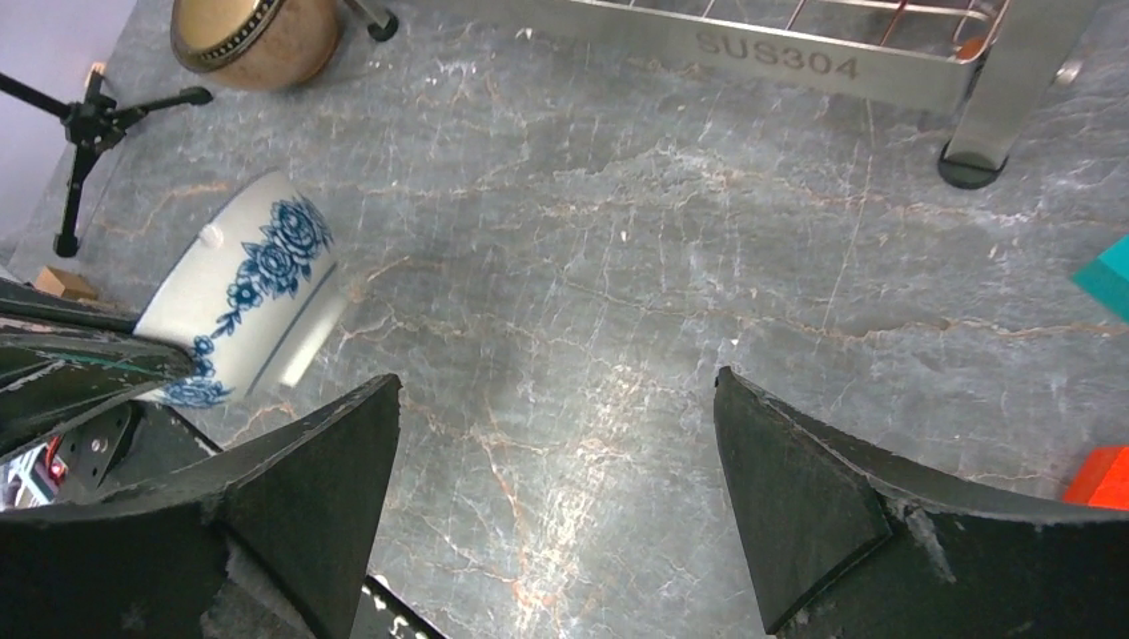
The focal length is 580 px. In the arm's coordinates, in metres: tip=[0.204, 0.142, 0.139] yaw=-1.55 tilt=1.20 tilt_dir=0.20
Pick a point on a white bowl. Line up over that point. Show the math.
White bowl: pixel (248, 300)
Where the gripper would land: (677, 428)
Error right in the picture ~ -0.132 m
Error up in the picture ~ 0.043 m
Picture right, in the arm's axes = (cos(yaw), sin(yaw)) = (cos(-1.55), sin(-1.55)) = (0.021, -1.000)
Picture up, in the arm's axes = (-sin(yaw), cos(yaw)) = (1.000, 0.021)
Move = error right * picture right + error up * picture up = -0.132 * (0.021, -1.000) + 0.043 * (1.000, 0.021) = (0.040, 0.133) m
New position = tip + move = (0.204, 0.142) + (0.040, 0.133) = (0.244, 0.275) m
Distance to move = sqrt(0.040**2 + 0.133**2) = 0.139 m
Lined up before the move (within 0.02 m)? 0.139 >= 0.02, so no
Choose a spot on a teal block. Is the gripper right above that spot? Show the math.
Teal block: pixel (1103, 278)
Where the gripper would land: (677, 428)
Error right in the picture ~ 0.158 m
Error up in the picture ~ 0.045 m
Picture right, in the arm's axes = (cos(yaw), sin(yaw)) = (cos(-1.55), sin(-1.55)) = (0.021, -1.000)
Picture up, in the arm's axes = (-sin(yaw), cos(yaw)) = (1.000, 0.021)
Move = error right * picture right + error up * picture up = 0.158 * (0.021, -1.000) + 0.045 * (1.000, 0.021) = (0.048, -0.157) m
New position = tip + move = (0.204, 0.142) + (0.048, -0.157) = (0.252, -0.015) m
Distance to move = sqrt(0.048**2 + (-0.157)**2) = 0.164 m
Lined up (within 0.02 m)? 0.164 >= 0.02, so no
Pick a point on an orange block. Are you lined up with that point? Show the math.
Orange block: pixel (1099, 489)
Where the gripper would land: (677, 428)
Error right in the picture ~ 0.139 m
Error up in the picture ~ -0.027 m
Picture right, in the arm's axes = (cos(yaw), sin(yaw)) = (cos(-1.55), sin(-1.55)) = (0.021, -1.000)
Picture up, in the arm's axes = (-sin(yaw), cos(yaw)) = (1.000, 0.021)
Move = error right * picture right + error up * picture up = 0.139 * (0.021, -1.000) + (-0.027) * (1.000, 0.021) = (-0.024, -0.140) m
New position = tip + move = (0.204, 0.142) + (-0.024, -0.140) = (0.180, 0.002) m
Distance to move = sqrt((-0.024)**2 + (-0.140)**2) = 0.142 m
Lined up (within 0.02 m)? 0.142 >= 0.02, so no
